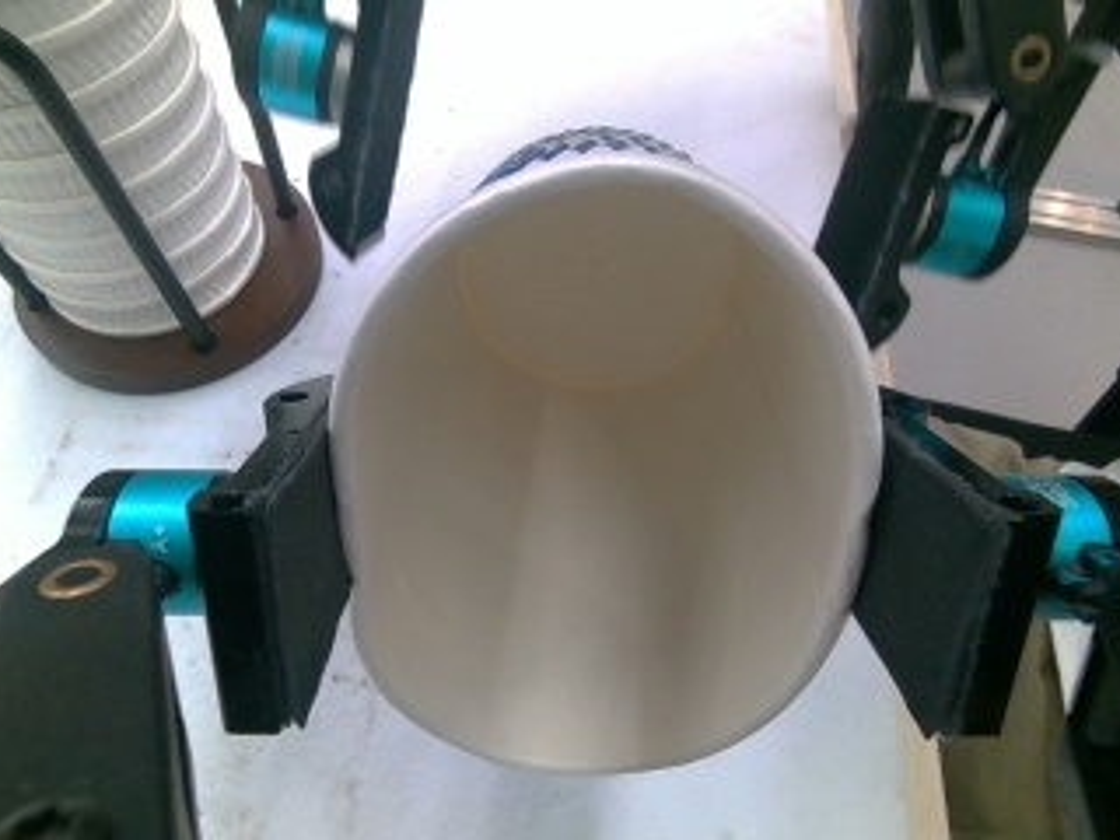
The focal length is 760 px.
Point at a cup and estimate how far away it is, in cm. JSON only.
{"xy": [607, 397], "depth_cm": 16.3}
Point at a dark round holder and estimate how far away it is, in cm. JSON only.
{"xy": [127, 365], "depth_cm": 25.2}
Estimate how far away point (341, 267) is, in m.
0.286
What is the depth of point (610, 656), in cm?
10.9
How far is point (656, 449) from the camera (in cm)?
14.4
